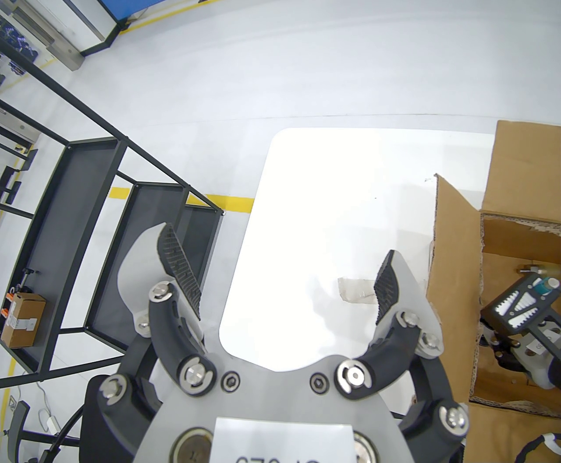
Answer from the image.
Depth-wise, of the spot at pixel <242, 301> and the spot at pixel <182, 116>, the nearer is the spot at pixel <242, 301>.
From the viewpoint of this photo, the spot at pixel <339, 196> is 0.488 meters away.
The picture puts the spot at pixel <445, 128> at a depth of 1.068 meters.
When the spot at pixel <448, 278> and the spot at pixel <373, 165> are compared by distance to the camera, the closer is the spot at pixel <448, 278>.
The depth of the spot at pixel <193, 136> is 1.570 meters.
